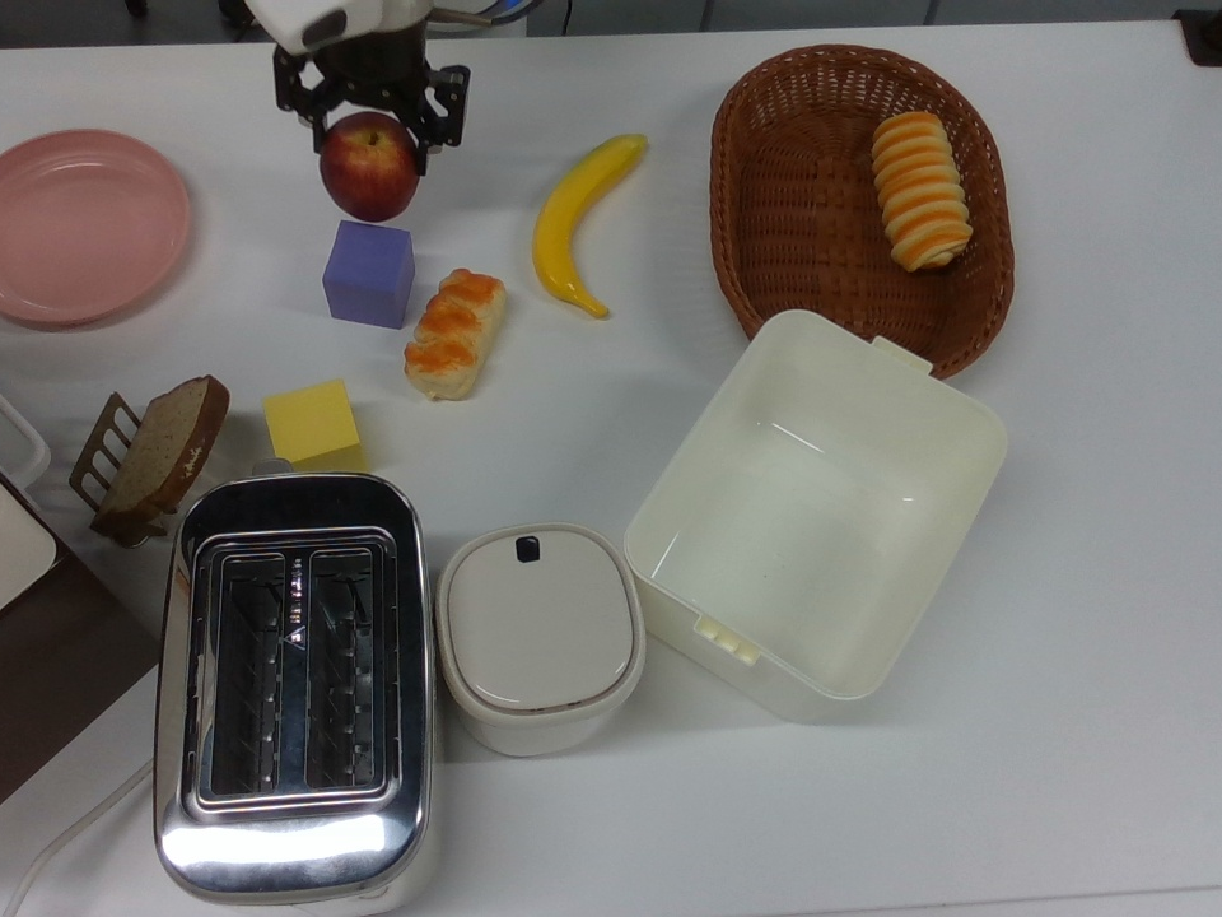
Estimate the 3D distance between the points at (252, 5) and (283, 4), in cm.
2.4
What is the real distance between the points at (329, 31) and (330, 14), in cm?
1.4
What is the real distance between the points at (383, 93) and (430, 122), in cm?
5.8
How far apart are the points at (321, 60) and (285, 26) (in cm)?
11.3
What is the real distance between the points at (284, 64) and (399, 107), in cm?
8.7
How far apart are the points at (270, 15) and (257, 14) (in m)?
0.01
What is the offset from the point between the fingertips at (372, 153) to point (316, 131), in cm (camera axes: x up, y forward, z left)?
0.9, -3.0, 4.0
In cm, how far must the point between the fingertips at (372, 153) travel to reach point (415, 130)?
6.4
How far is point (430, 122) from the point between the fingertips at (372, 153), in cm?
6.7
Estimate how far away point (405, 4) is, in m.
0.74
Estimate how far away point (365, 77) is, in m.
0.80
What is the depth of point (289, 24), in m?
0.71
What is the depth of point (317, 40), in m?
0.73
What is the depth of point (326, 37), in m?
0.73
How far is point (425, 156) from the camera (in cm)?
90.8
